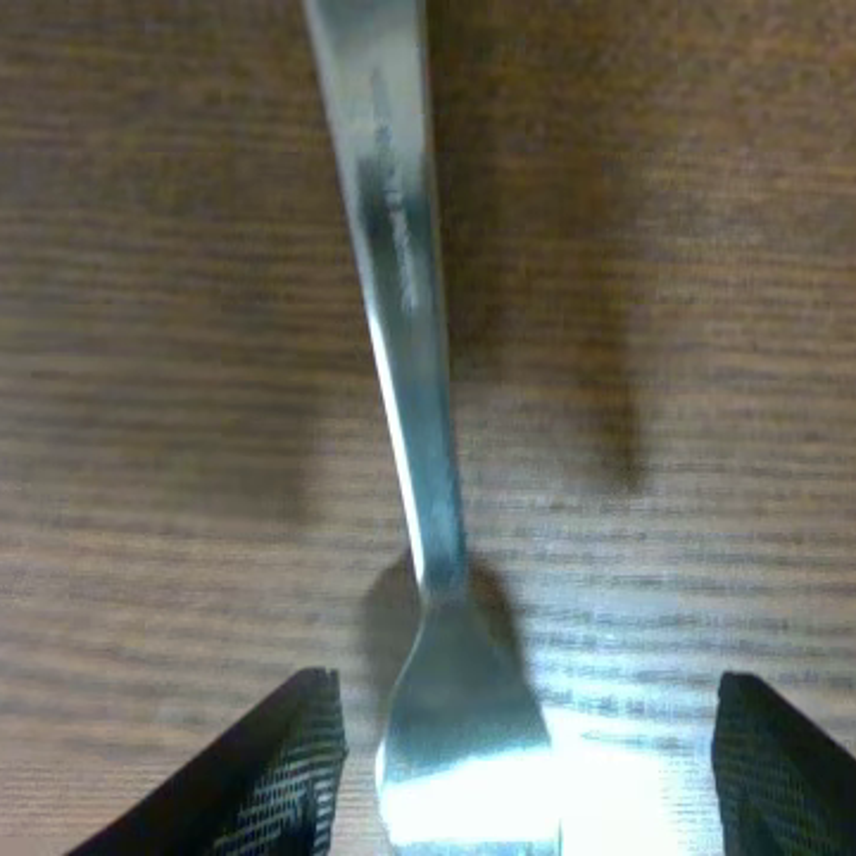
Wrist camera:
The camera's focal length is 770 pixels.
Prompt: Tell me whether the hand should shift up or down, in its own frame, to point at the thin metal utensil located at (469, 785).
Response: Down.

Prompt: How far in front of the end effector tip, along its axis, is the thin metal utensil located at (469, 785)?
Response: 1.0 cm.

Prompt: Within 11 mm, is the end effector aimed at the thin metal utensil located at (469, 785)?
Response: No.

